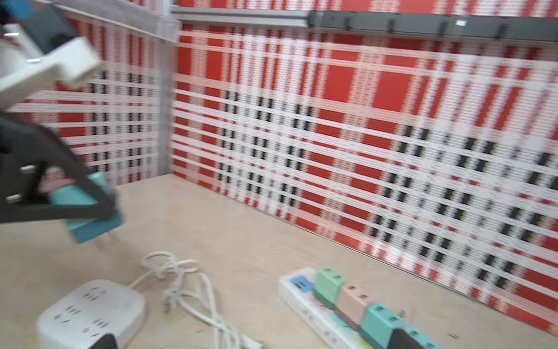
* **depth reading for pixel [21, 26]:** 17.3 cm
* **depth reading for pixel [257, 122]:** 77.5 cm
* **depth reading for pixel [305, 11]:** 64.0 cm
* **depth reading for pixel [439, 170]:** 62.3 cm
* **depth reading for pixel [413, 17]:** 54.0 cm
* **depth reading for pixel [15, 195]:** 16.4 cm
